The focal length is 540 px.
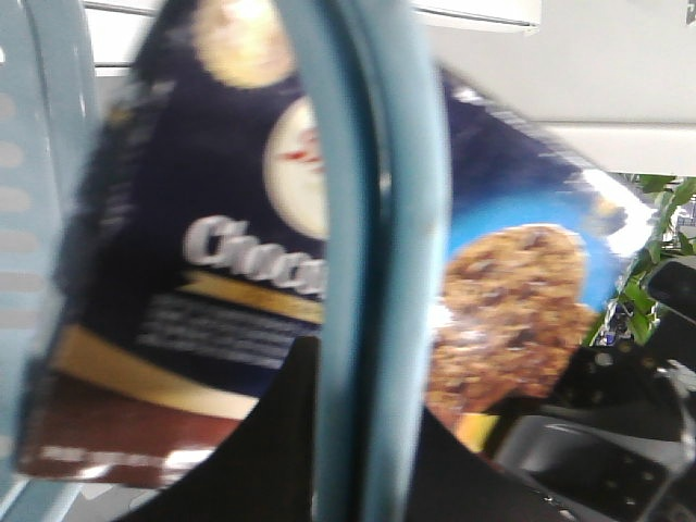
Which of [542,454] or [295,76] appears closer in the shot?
[295,76]

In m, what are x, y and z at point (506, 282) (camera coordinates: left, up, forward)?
(-0.055, -0.013, 0.171)

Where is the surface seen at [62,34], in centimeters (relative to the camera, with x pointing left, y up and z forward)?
(9.1, 7.1, 18.2)

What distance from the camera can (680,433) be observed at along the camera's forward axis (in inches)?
7.13

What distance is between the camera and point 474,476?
0.232 ft

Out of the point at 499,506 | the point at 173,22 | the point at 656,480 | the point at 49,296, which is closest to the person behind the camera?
the point at 499,506

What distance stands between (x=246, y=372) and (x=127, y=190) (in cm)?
5.7

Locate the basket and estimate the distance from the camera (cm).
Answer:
(381, 216), 7.8 cm

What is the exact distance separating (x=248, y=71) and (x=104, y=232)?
0.044 metres

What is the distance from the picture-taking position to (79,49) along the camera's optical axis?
188mm

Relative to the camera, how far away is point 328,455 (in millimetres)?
81

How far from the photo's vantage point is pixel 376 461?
0.242ft

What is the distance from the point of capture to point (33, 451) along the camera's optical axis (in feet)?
0.417

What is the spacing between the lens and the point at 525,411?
18.9 centimetres

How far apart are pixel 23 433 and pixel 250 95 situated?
0.094 metres

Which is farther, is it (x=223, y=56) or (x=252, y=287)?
(x=252, y=287)

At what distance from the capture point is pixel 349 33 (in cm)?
7.5

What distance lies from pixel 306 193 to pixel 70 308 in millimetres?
57
